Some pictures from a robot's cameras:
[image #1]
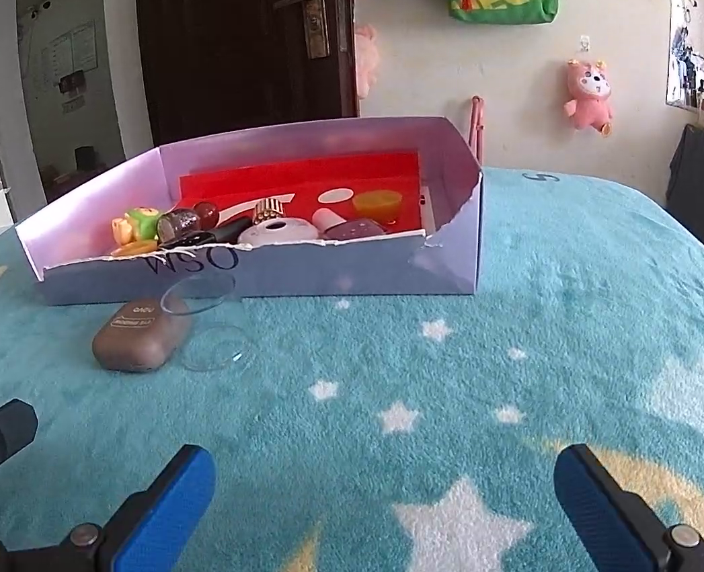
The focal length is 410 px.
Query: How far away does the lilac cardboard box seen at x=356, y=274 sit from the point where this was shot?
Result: 20.9 centimetres
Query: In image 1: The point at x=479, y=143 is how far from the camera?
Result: 117.6 centimetres
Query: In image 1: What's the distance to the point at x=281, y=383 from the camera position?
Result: 16.8 centimetres
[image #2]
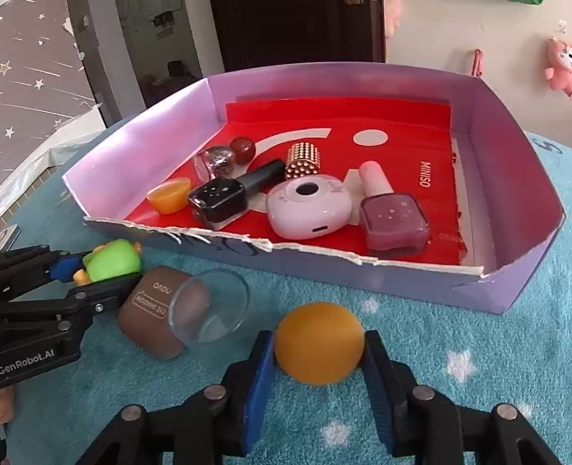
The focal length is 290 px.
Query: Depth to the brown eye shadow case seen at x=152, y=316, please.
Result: 12.8 centimetres
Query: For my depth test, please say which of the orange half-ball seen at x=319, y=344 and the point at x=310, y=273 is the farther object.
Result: the point at x=310, y=273
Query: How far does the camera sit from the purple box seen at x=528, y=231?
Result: 9.2 centimetres
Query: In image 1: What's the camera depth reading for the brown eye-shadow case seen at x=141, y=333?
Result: 18.0 centimetres
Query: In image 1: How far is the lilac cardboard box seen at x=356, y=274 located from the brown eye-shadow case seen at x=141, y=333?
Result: 11.2 centimetres
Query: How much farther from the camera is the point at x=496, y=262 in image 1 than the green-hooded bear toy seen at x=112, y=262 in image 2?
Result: 9.4 centimetres
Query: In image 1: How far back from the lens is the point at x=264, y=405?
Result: 15.7 centimetres
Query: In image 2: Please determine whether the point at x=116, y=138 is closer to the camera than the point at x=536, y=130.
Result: yep
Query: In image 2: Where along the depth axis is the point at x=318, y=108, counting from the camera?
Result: 27.9 centimetres
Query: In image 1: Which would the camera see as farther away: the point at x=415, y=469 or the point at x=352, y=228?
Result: the point at x=352, y=228
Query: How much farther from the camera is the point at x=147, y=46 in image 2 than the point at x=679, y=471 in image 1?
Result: 340.9 centimetres
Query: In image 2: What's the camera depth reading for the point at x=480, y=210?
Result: 16.0 centimetres
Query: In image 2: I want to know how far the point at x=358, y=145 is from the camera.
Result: 24.1 centimetres
